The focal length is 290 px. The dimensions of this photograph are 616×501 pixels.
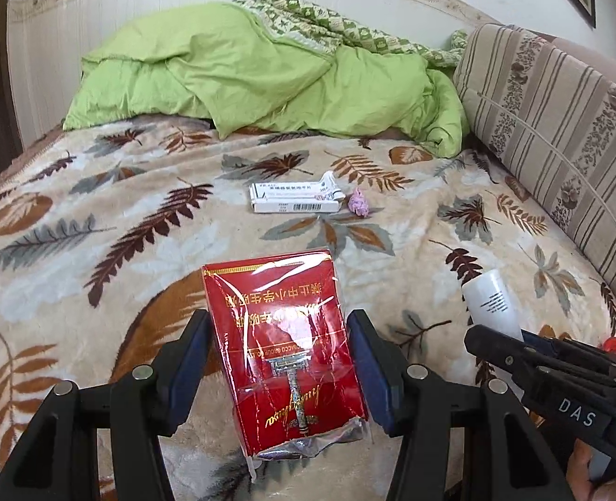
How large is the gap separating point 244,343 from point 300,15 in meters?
0.92

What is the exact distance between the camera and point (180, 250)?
0.27 meters

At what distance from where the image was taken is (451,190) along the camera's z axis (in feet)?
1.57

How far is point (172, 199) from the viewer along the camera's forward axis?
34.3cm

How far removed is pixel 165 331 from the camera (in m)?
0.20

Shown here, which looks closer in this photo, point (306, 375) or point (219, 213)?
point (306, 375)

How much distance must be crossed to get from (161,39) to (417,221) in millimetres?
650

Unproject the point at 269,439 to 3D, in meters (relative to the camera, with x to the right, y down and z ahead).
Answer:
(-0.012, 0.069, 0.088)

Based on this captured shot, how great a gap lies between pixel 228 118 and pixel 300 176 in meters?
0.23

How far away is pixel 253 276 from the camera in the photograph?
0.11 m

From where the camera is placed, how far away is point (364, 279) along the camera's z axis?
283 mm

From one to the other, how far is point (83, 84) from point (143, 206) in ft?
1.91

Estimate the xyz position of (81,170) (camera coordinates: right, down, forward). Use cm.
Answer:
(-40.5, -14.2, 38.5)

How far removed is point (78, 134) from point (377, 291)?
2.356ft

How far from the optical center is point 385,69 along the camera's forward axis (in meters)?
0.63

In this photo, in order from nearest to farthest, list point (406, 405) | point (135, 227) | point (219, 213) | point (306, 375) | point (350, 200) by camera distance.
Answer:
point (406, 405) < point (306, 375) < point (135, 227) < point (219, 213) < point (350, 200)

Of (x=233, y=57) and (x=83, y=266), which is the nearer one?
(x=83, y=266)

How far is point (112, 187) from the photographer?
1.042 feet

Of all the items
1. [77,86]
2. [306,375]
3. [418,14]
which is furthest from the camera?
[418,14]

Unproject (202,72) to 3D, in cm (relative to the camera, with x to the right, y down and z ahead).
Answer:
(-21.6, -37.7, 49.5)

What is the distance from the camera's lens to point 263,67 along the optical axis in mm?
536

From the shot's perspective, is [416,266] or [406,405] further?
[416,266]

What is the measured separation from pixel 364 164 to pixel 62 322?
1.706 ft
